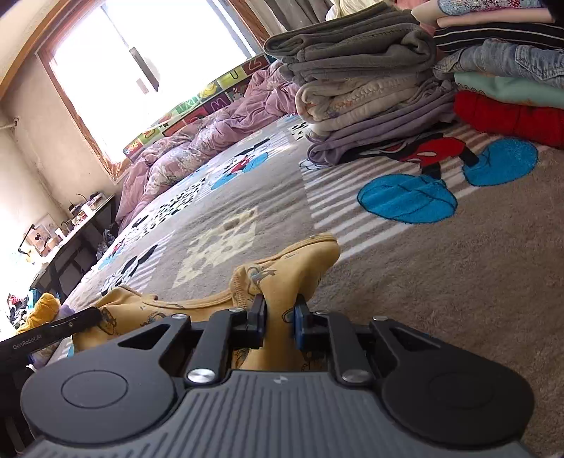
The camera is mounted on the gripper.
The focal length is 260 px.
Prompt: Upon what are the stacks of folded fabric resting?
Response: The stacks of folded fabric are resting on a bed covered with a patterned sheet.

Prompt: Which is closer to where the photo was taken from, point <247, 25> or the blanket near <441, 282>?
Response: the blanket near <441, 282>

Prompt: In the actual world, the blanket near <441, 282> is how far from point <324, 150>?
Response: about 30 cm

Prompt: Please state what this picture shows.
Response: The picture shows a black two-fingered gripper at a piece of yellow patterned fabric beside a bed that holds stacks of folded textiles.

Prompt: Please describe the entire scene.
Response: The scene is a bright bedroom in which a bed with a grey, cartoon-patterned sheet holds stacks of folded textiles and a rumpled pink cloth. A black gripper is positioned in the foreground at a yellow patterned fabric, with another dark mechanical device visible at the left edge. A dark table covered with assorted items stands against the wall in the background, near a bright window.

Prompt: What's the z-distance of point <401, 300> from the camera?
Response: about 16 cm

